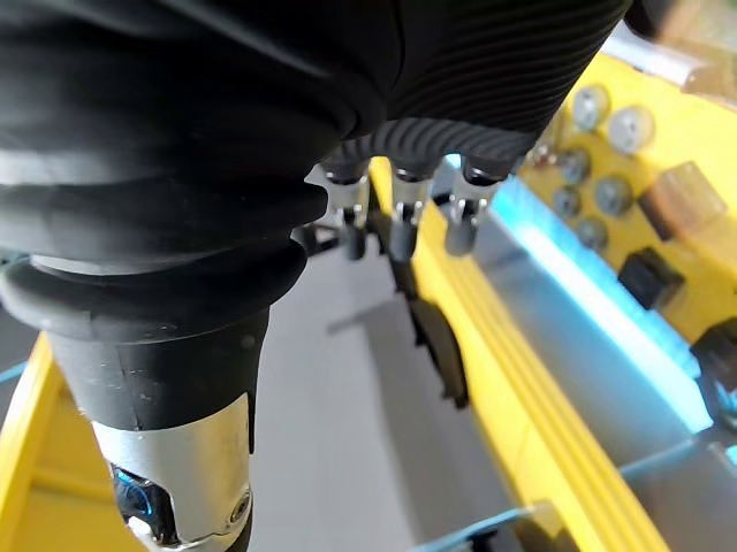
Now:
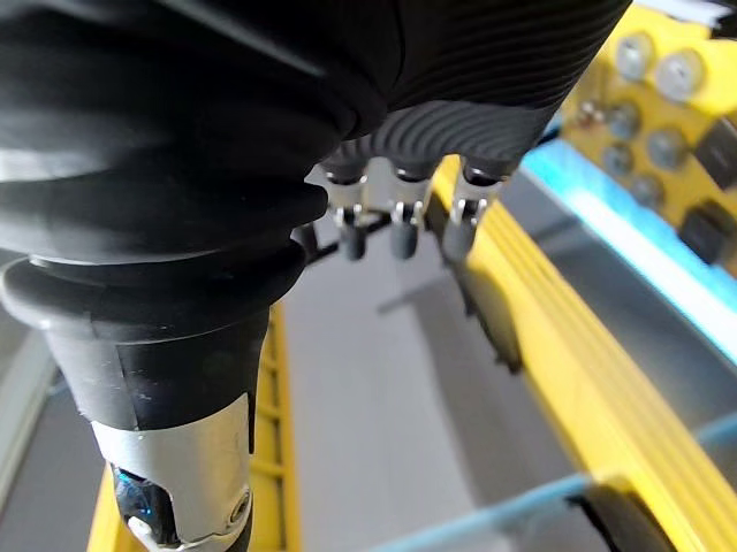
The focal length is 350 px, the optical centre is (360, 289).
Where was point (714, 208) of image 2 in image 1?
[653, 256]
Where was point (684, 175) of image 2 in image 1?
[627, 223]
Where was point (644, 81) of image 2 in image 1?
[597, 131]
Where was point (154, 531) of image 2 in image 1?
on the gripper
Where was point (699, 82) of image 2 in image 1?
[648, 137]
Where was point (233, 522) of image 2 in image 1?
on the gripper
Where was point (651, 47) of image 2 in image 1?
[606, 100]
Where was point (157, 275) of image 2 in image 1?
on the gripper
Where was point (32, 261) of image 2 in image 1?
on the gripper
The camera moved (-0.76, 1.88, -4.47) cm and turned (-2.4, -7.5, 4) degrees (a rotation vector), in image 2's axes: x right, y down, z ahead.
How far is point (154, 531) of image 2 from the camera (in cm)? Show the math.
Match in image 1: it moves with the camera, so can't triangulate
Estimated depth ≈ 7.5 cm
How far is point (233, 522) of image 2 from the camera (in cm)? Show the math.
Match in image 1: it moves with the camera, so can't triangulate
Estimated depth ≈ 8.6 cm
